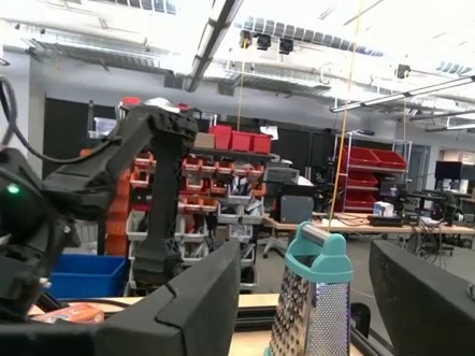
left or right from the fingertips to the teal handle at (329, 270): Right
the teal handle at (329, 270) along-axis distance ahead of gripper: 33.7 centimeters
